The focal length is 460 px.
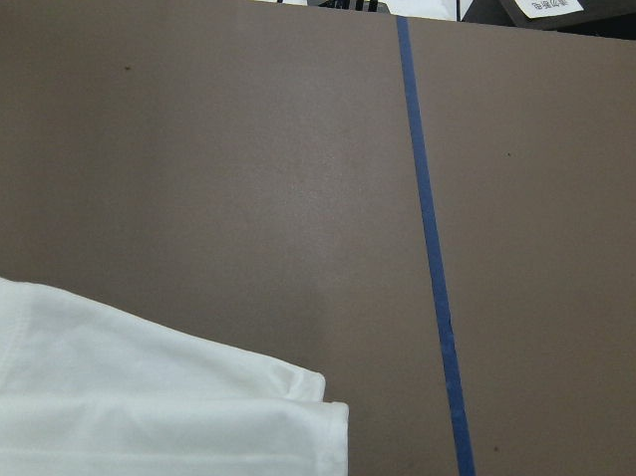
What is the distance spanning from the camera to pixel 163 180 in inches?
11.91

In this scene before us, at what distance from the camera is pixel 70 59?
32.6 centimetres

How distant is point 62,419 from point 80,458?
0.073ft

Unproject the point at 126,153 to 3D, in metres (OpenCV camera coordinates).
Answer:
(-0.127, -0.056, 0.305)

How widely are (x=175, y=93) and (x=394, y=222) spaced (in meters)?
0.181

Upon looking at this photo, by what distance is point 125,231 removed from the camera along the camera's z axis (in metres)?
0.285

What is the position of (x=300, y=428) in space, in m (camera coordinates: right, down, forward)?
(-0.009, 0.103, 0.250)

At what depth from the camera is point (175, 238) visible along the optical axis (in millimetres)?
289

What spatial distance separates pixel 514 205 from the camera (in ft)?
1.133

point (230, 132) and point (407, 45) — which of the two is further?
point (407, 45)

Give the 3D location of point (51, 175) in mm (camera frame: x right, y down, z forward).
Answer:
(-168, -39, 291)

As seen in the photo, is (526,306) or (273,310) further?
(526,306)

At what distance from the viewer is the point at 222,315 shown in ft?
0.908

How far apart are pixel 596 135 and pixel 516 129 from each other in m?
0.075

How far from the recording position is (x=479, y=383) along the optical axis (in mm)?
290

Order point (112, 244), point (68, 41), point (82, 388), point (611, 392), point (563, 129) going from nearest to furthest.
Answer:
point (82, 388)
point (112, 244)
point (611, 392)
point (68, 41)
point (563, 129)

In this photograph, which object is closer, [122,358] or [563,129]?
[122,358]

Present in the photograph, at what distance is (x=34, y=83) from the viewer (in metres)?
0.313

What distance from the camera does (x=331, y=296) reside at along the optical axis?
0.293 metres

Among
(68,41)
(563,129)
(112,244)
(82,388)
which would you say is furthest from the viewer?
(563,129)

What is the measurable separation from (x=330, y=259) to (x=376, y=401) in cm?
9.2

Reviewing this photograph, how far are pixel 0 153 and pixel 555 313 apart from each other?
380mm

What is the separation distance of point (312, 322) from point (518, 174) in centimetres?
20.2
